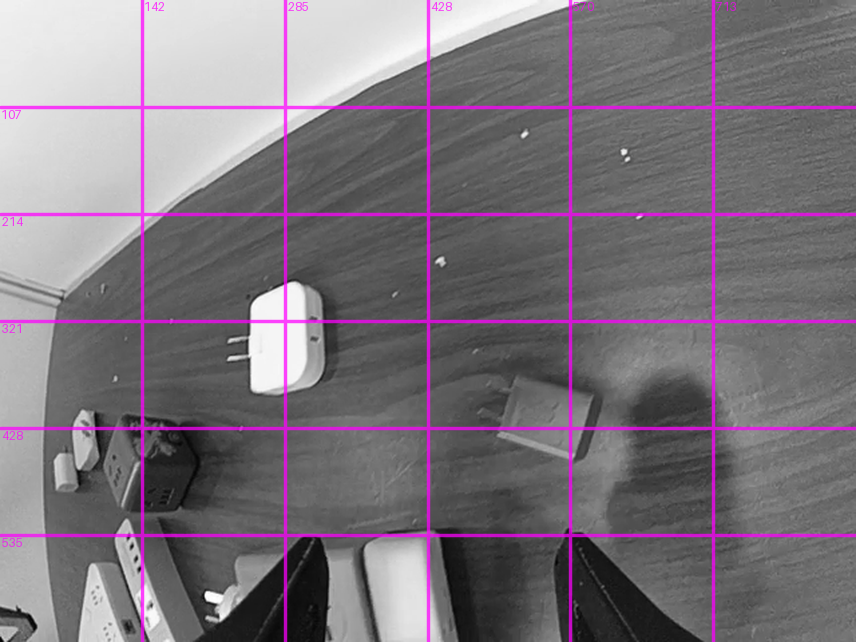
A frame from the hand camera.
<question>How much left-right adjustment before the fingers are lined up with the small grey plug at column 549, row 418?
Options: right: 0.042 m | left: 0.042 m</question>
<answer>right: 0.042 m</answer>
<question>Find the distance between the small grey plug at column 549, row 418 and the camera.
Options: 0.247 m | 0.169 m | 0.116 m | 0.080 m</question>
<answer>0.169 m</answer>
